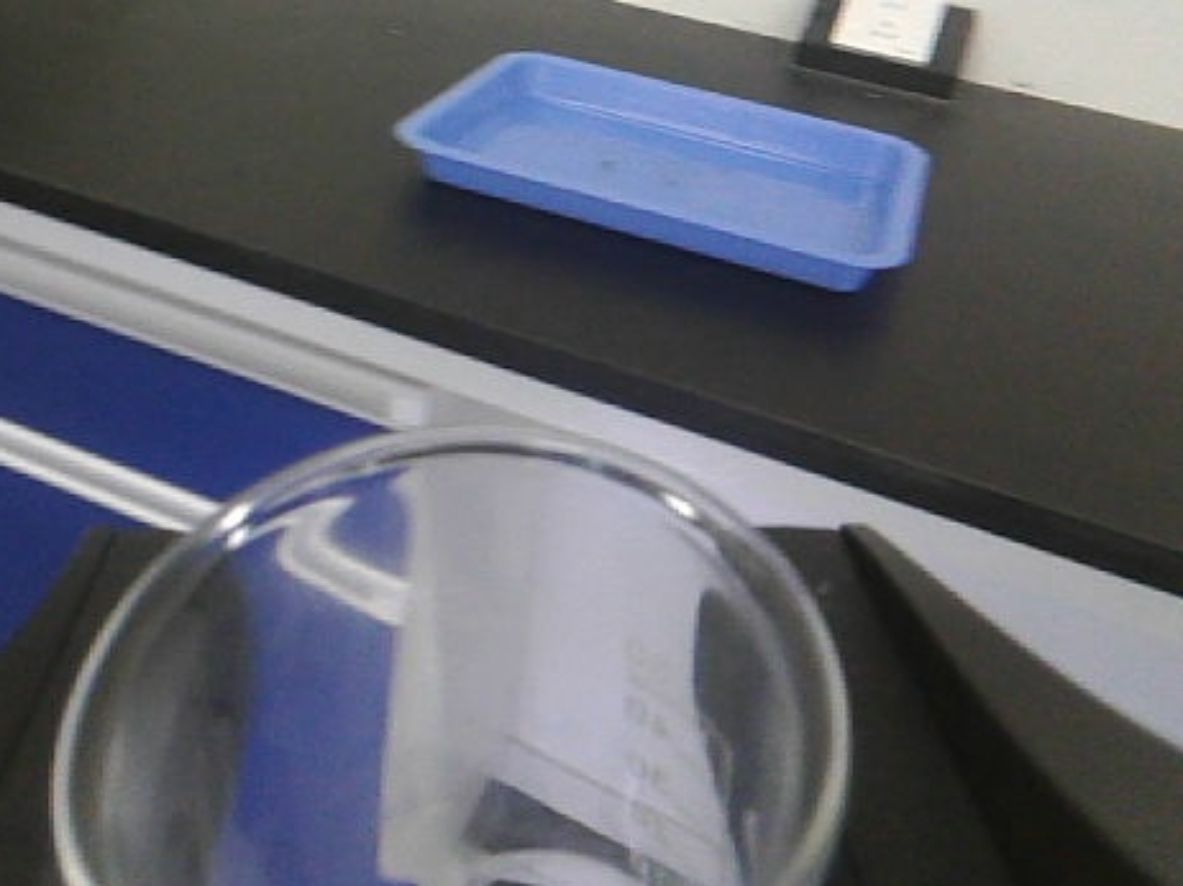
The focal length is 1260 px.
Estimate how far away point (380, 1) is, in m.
1.219
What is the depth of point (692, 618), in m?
0.109
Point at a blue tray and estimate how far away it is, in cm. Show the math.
Position in the image: (795, 195)
Endpoints: (430, 104), (916, 226)
Apparent size = √((916 - 430)² + (226 - 104)²) = 501 px
Real size ≈ 33.0 cm
Depth = focal length × real size / apparent size = 1260 × 33.0 / 501 = 83.0 cm
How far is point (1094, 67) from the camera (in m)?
1.191
